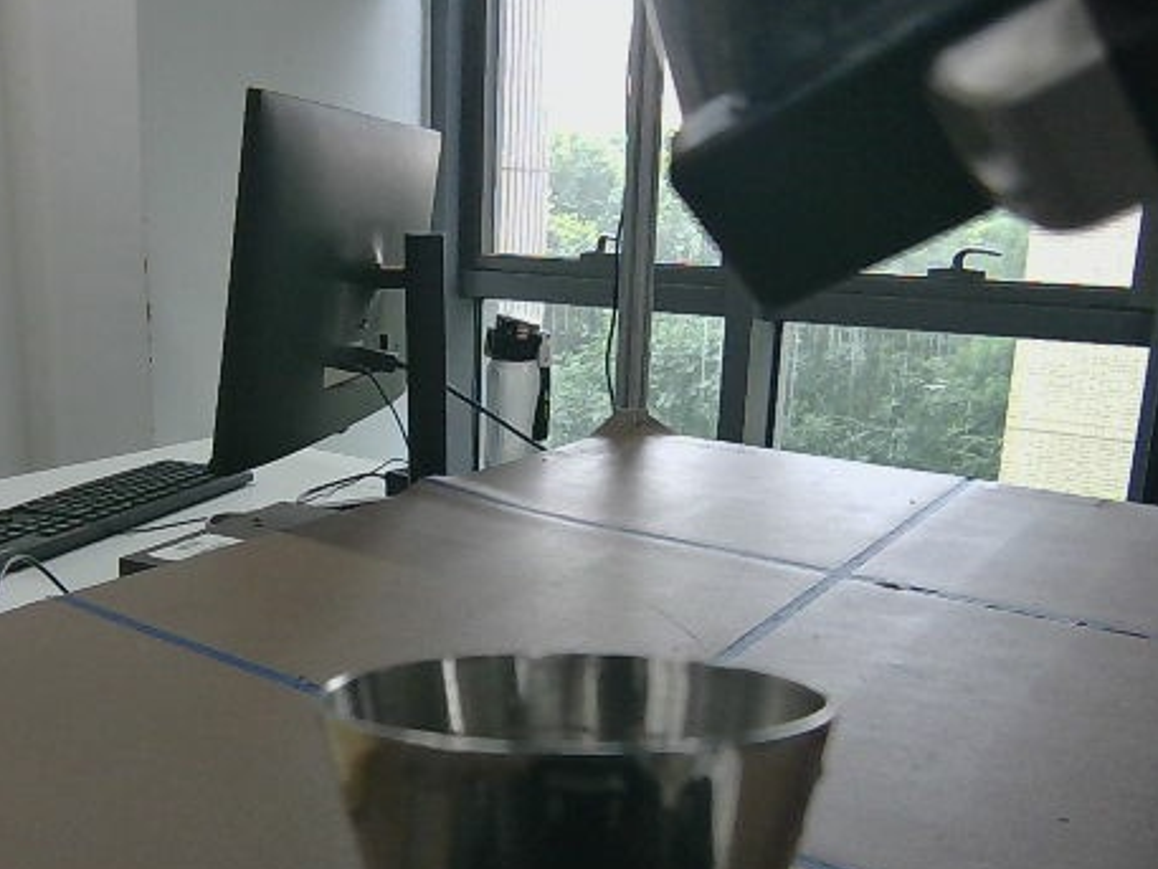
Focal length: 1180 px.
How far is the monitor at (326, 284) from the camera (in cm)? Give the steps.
Real span ≈ 31.4 cm
Edge pixels: (311, 445), (344, 110)
Span in pixels = √((344 − 311)² + (445 − 110)²) = 337 px
Distance = focal length × real span ÷ span in pixels = 1180 × 31.4 ÷ 337 = 109.9 cm
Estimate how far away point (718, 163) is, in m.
0.116
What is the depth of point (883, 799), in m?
0.557
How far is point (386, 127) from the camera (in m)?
1.180
